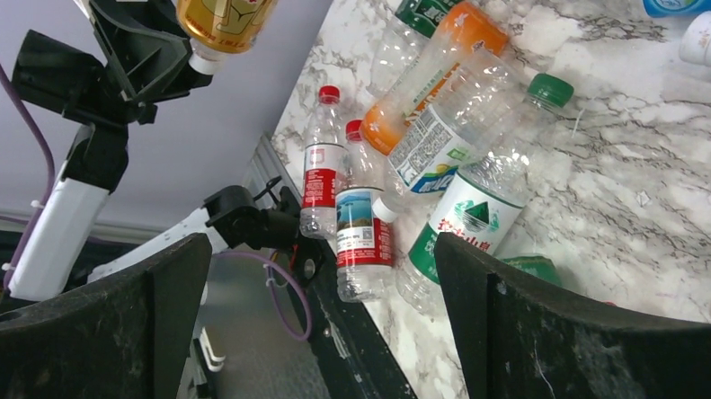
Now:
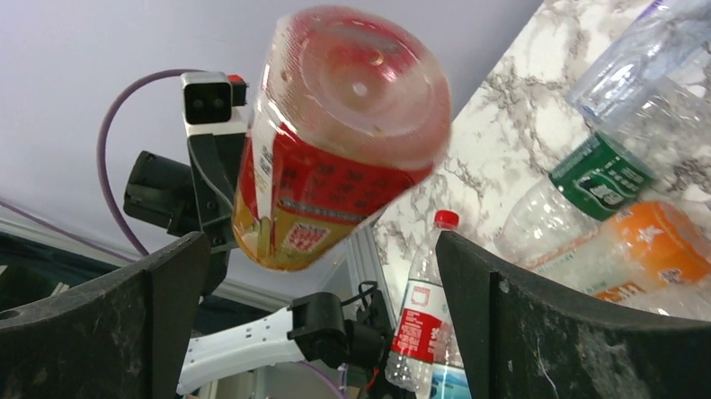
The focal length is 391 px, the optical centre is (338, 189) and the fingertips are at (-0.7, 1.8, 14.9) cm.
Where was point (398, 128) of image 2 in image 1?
out of view
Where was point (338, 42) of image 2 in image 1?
out of view
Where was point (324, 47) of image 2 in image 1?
out of view
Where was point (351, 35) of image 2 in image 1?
out of view
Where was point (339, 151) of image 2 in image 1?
out of view
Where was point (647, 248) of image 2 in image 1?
[461, 31]
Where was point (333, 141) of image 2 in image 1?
out of view
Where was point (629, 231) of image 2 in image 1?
[449, 23]
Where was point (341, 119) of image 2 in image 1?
out of view
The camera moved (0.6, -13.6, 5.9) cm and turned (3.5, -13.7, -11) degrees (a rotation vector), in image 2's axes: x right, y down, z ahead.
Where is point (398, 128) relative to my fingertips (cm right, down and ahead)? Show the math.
Match in image 1: out of view, so can't triangulate
Depth ≈ 14.7 cm
Right of the camera = (x - centre x) · depth / focal length = (398 - 338) · 14.7 / 391 = 2.3 cm
Down from the camera = (y - centre y) · depth / focal length = (128 - 189) · 14.7 / 391 = -2.3 cm
From the fingertips = (right, down, depth) - fingertips = (2.3, -2.3, 14.7) - (-0.7, 1.8, 14.9) = (3.0, -4.1, -0.2) cm
If I closed now, would that point be between the fingertips? no
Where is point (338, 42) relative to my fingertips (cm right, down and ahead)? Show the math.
Match in image 1: out of view, so can't triangulate
Depth ≈ 15.2 cm
Right of the camera = (x - centre x) · depth / focal length = (338 - 338) · 15.2 / 391 = 0.0 cm
Down from the camera = (y - centre y) · depth / focal length = (42 - 189) · 15.2 / 391 = -5.7 cm
From the fingertips = (right, down, depth) - fingertips = (0.0, -5.7, 15.2) - (-0.7, 1.8, 14.9) = (0.7, -7.5, 0.3) cm
If I closed now, would that point be between the fingertips? no
